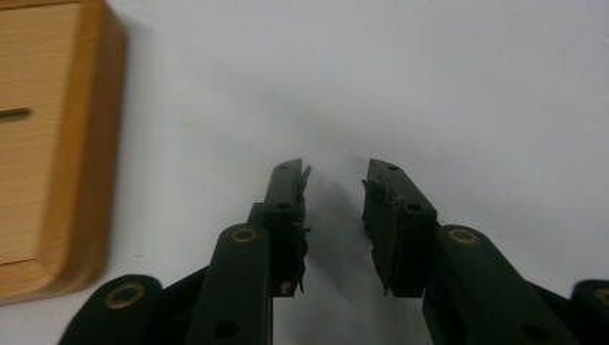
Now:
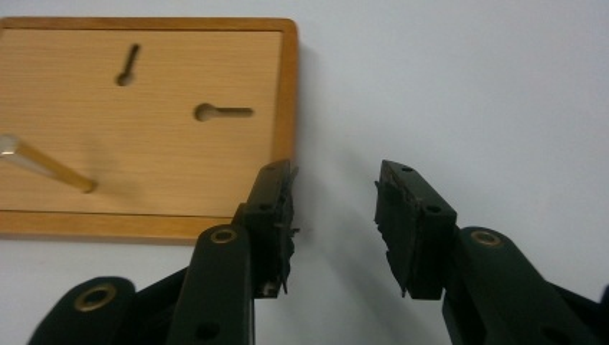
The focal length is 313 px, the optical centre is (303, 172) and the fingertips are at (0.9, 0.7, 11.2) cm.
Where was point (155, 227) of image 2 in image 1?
out of view
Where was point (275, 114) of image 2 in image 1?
[61, 111]
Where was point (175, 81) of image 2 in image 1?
out of view
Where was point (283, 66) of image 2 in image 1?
[78, 47]
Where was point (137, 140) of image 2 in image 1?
out of view
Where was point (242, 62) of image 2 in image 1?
[20, 48]
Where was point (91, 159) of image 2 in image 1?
out of view
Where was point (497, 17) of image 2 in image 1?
out of view
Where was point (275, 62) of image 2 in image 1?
[67, 43]
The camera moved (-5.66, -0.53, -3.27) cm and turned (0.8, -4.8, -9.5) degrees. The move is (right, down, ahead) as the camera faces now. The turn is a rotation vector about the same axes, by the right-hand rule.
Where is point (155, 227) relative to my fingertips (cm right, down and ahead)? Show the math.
In image 1: out of view, so can't triangulate
Estimated depth ≈ 12.9 cm
Right of the camera = (x - centre x) * depth / focal length = (155 - 303) * 12.9 / 313 = -6.1 cm
Down from the camera = (y - centre y) * depth / focal length = (227 - 172) * 12.9 / 313 = 2.3 cm
From the fingertips = (right, down, depth) - fingertips = (-6.1, 2.3, 12.9) - (0.9, 0.7, 11.2) = (-7.0, 1.6, 1.7) cm
Between the fingers? no
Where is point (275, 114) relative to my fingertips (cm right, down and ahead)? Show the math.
In image 1: (61, 111)
Lens distortion: small
Corrected for the turn = (61, 111) rotated by (-0.8, 4.8, 9.5) degrees = (113, 84)
Parallax in x = 113 - 275 = -162 px
Pixels from centre = 113 - 303 = -190 px
Depth = (focal length * move right - pixels from centre * move ahead) / parallax = (313 * (-5.66) - (-190) * (-3.27)) / (-162) = (-1771.58 - 621.3) / (-162) = -2392.88 / (-162) = 14.8 cm
Right of the camera = (x - centre x) * depth / focal length = (275 - 303) * 14.8 / 313 = -1.3 cm
Down from the camera = (y - centre y) * depth / focal length = (114 - 172) * 14.8 / 313 = -2.7 cm
From the fingertips = (right, down, depth) - fingertips = (-1.3, -2.7, 14.8) - (0.9, 0.7, 11.2) = (-2.2, -3.4, 3.6) cm
Between the fingers? no
